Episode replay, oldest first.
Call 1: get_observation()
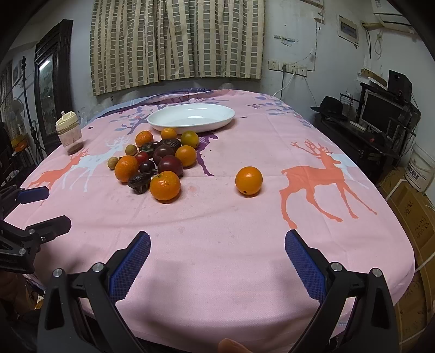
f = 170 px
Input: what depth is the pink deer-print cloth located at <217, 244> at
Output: 0.165 metres.
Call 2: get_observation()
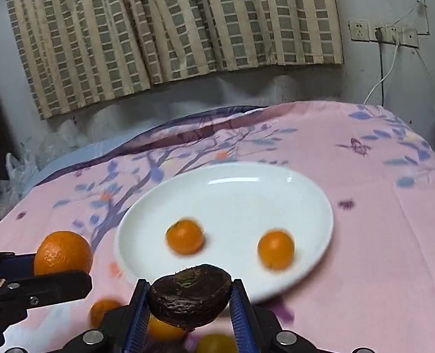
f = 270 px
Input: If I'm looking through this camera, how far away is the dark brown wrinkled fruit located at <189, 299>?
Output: 0.095 metres.
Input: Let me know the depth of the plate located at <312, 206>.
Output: 0.321 metres.
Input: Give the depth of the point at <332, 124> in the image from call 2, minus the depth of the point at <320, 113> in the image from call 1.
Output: -0.449 metres.
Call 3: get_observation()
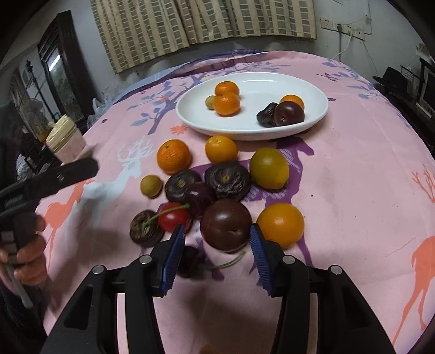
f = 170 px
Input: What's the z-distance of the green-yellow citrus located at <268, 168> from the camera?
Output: 0.146 metres.
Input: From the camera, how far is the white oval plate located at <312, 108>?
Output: 0.224 metres.
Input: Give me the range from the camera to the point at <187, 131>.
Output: 0.257 metres.
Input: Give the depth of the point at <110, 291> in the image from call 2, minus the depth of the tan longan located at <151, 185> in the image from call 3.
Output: 0.089 metres.
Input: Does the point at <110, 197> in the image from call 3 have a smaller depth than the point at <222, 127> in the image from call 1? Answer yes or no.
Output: Yes.
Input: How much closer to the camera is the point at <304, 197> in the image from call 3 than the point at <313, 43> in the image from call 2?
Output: 0.720 metres.
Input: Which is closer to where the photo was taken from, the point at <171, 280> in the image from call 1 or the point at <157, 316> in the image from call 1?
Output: The point at <157, 316> in the image from call 1.
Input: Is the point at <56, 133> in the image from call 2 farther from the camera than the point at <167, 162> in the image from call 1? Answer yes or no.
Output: Yes.
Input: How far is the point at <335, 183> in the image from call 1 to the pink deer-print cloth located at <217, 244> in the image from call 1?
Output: 0.227 metres.
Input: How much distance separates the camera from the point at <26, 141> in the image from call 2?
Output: 1.361 metres.
